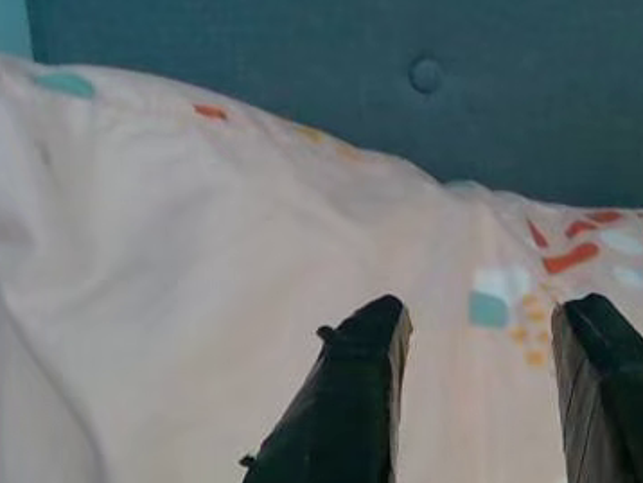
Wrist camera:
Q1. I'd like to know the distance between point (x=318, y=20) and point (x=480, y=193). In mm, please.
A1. 149 mm

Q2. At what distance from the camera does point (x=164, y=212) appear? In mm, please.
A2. 357 mm

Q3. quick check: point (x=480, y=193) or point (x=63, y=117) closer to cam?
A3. point (x=63, y=117)

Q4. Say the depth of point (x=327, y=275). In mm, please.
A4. 356 mm

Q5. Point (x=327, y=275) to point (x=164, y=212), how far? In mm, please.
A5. 83 mm

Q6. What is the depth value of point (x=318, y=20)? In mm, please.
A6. 449 mm

